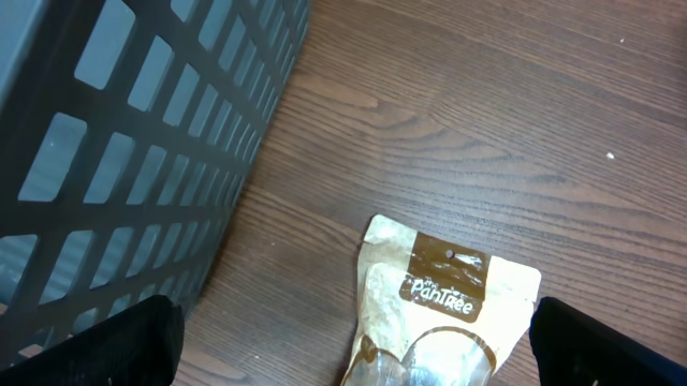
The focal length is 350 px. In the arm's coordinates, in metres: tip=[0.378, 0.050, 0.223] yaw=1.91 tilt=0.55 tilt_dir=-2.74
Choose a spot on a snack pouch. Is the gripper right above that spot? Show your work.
Snack pouch: pixel (447, 296)
Spot straight below the gripper: (352, 254)
Offset right in the picture ~ 0.083 m
Offset up in the picture ~ -0.033 m
Picture right, in the arm's axes = (cos(yaw), sin(yaw)) = (cos(1.91), sin(1.91)) = (-0.333, 0.943)
Picture up, in the arm's axes = (-sin(yaw), cos(yaw)) = (-0.943, -0.333)
Move = offset right * picture right + offset up * picture up = 0.083 * (-0.333, 0.943) + (-0.033) * (-0.943, -0.333) = (0.003, 0.089) m
Goal = tip + move = (0.378, 0.050) + (0.003, 0.089) = (0.381, 0.139) m
Distance to move = sqrt(0.003**2 + 0.089**2) = 0.089 m
Lined up (within 0.02 m)? 0.089 >= 0.02, so no
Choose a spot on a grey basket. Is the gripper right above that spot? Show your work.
Grey basket: pixel (144, 79)
Spot straight below the gripper: (352, 254)
Offset right in the picture ~ -0.072 m
Offset up in the picture ~ 0.075 m
Picture right, in the arm's axes = (cos(yaw), sin(yaw)) = (cos(1.91), sin(1.91)) = (-0.333, 0.943)
Picture up, in the arm's axes = (-sin(yaw), cos(yaw)) = (-0.943, -0.333)
Move = offset right * picture right + offset up * picture up = -0.072 * (-0.333, 0.943) + 0.075 * (-0.943, -0.333) = (-0.047, -0.093) m
Goal = tip + move = (0.378, 0.050) + (-0.047, -0.093) = (0.331, -0.043) m
Distance to move = sqrt((-0.047)**2 + (-0.093)**2) = 0.104 m
Lined up (within 0.02 m)? 0.104 >= 0.02, so no
